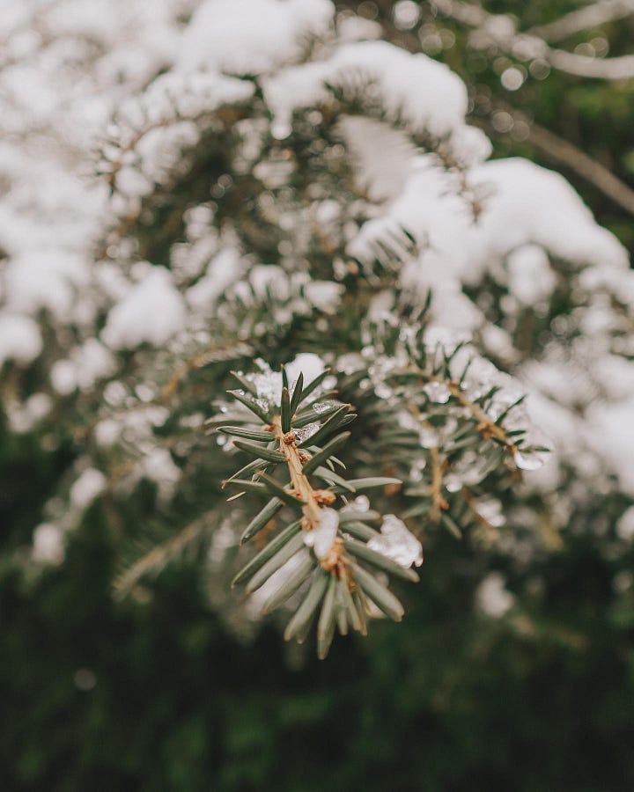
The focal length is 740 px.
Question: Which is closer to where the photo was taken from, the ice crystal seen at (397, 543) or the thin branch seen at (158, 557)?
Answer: The ice crystal

